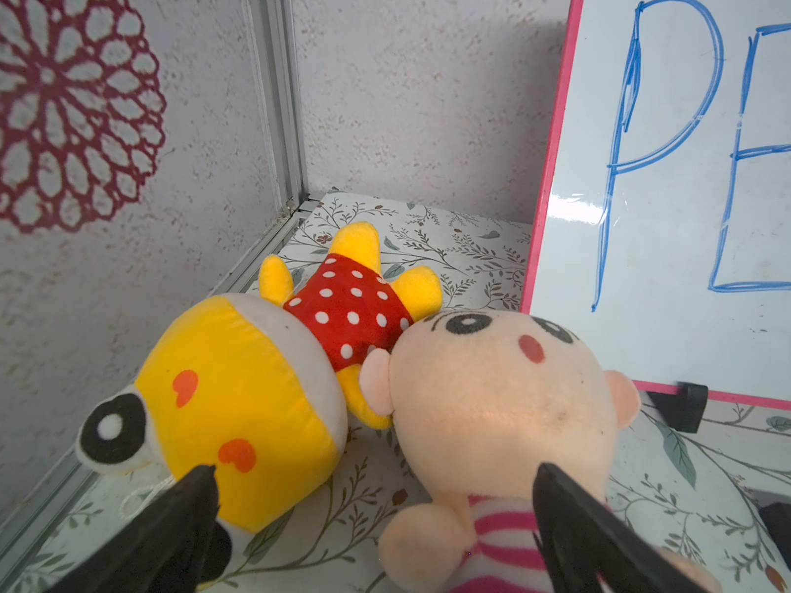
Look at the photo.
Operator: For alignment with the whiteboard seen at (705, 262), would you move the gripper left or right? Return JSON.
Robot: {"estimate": "right"}
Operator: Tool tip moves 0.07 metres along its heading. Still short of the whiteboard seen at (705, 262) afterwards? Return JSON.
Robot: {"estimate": true}
